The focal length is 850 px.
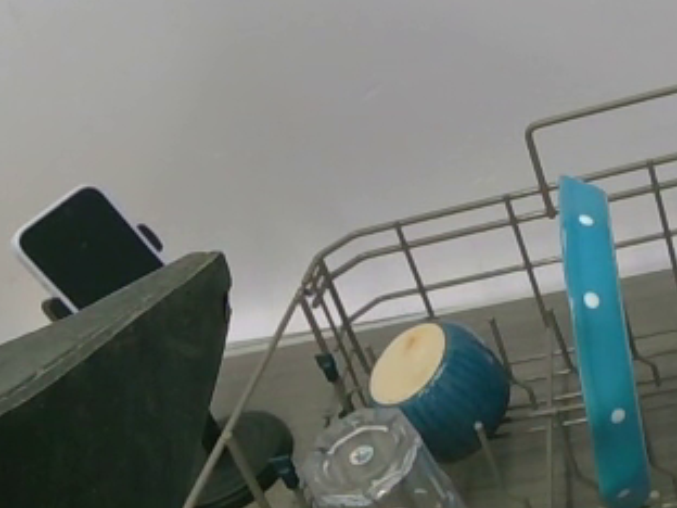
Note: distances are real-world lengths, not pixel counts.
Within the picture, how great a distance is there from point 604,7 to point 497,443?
0.361 m

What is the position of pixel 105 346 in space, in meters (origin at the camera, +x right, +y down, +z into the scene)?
(-0.028, 0.011, 0.110)

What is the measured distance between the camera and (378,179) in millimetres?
806

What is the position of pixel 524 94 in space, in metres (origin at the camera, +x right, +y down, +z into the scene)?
(0.163, -0.140, 0.727)

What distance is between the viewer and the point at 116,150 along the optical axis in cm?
85.9

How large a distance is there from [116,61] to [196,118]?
8.7cm

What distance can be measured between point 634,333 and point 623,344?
0.295m

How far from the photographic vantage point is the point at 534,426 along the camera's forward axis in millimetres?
615

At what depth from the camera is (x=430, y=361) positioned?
53.2 cm

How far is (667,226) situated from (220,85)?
0.420 metres

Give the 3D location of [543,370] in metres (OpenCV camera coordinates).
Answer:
(0.164, 0.093, 0.674)

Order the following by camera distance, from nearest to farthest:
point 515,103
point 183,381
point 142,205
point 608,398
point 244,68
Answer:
point 183,381
point 608,398
point 515,103
point 244,68
point 142,205

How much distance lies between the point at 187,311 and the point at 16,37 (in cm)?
76.5

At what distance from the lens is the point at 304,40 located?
75.3 centimetres

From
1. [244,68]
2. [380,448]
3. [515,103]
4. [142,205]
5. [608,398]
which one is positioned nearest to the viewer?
[608,398]

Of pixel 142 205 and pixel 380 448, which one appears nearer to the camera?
pixel 380 448

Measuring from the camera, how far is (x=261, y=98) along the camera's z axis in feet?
2.601

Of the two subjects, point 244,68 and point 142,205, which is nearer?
point 244,68

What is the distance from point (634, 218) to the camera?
74.9 centimetres

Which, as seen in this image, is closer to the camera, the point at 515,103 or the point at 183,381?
the point at 183,381

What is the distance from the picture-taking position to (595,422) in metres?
0.397

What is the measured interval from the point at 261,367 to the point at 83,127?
28.7 cm

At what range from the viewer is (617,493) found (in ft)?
1.374
